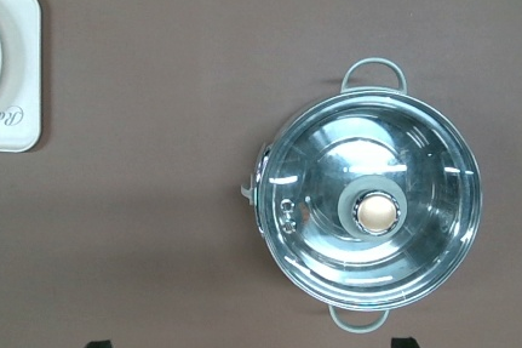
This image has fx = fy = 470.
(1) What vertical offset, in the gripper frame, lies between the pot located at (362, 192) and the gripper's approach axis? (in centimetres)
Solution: 1 cm up
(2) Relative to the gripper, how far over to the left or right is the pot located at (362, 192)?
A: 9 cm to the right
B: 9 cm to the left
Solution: A: 9 cm to the right
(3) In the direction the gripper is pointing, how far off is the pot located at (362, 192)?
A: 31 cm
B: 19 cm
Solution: A: 31 cm
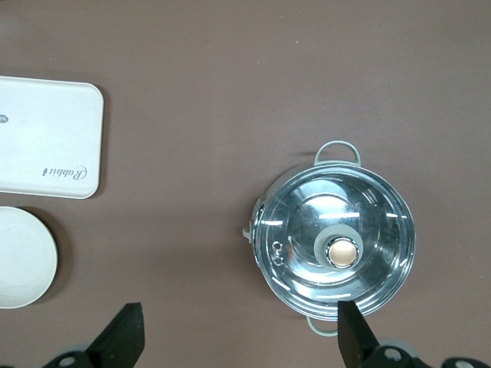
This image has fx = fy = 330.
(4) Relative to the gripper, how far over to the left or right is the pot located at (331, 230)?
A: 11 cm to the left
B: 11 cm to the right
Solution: B: 11 cm to the right
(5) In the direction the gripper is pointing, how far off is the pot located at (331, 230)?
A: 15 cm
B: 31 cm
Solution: B: 31 cm
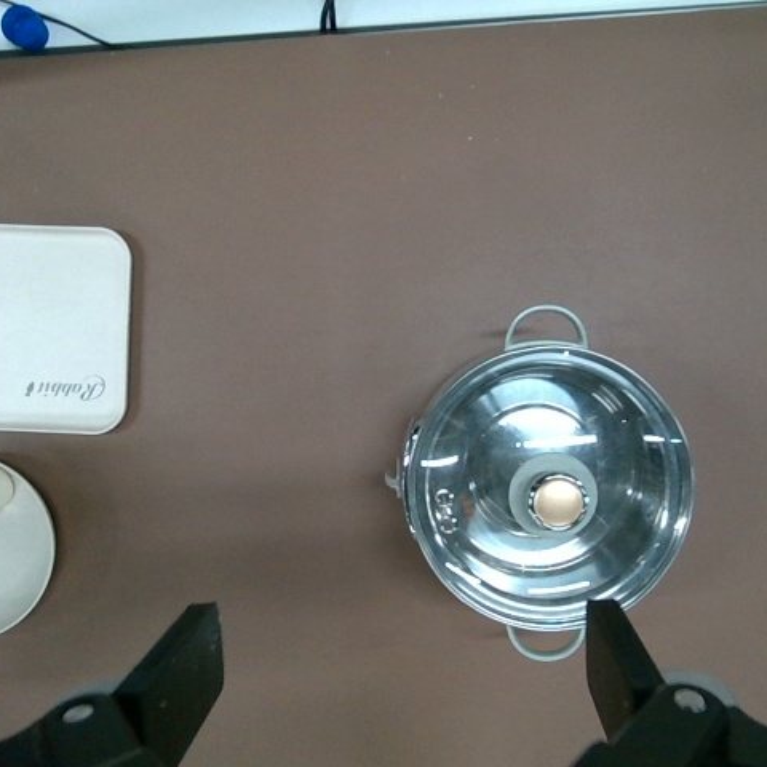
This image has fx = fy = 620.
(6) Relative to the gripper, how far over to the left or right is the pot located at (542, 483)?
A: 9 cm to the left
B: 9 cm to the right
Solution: B: 9 cm to the right
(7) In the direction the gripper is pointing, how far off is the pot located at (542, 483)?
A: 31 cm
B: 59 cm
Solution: A: 31 cm
